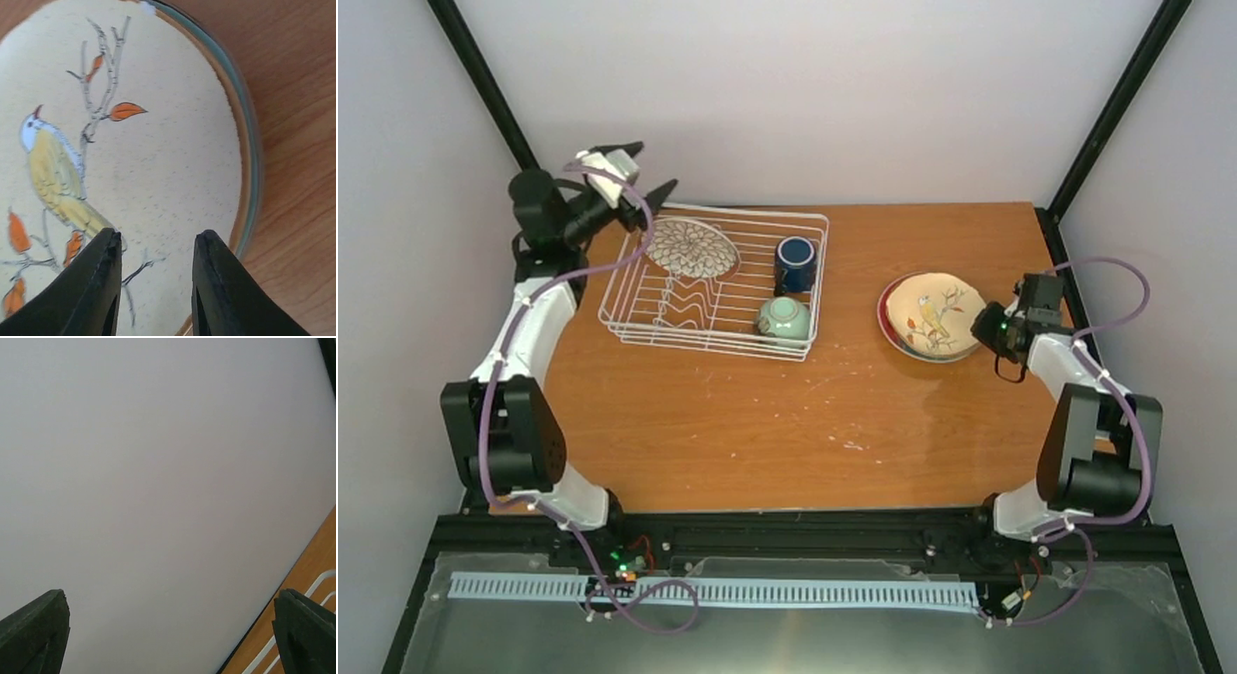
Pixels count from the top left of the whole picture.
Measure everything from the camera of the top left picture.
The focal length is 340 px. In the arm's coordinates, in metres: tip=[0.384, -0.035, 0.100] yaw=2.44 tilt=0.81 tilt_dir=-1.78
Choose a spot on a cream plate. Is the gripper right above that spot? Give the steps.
Cream plate: at (97, 157)
Where the gripper would land: (238, 222)
Gap right in the image: about -0.065 m
Gap up in the image: about 0.035 m
Image right, in the arm's axes = (cos(yaw), sin(yaw)) = (cos(2.44), sin(2.44)) = (-0.764, 0.645)
Image up, in the arm's axes = (-sin(yaw), cos(yaw)) = (-0.645, -0.764)
Move = gap right * image right + gap up * image up = -0.065 * (-0.764, 0.645) + 0.035 * (-0.645, -0.764) = (0.027, -0.069) m
New position = tip + move = (0.384, -0.035) + (0.027, -0.069) = (0.411, -0.104) m
Distance to move = sqrt(0.027^2 + (-0.069)^2) = 0.074 m
Lined up (within 0.02 m)? 0.074 >= 0.02, so no
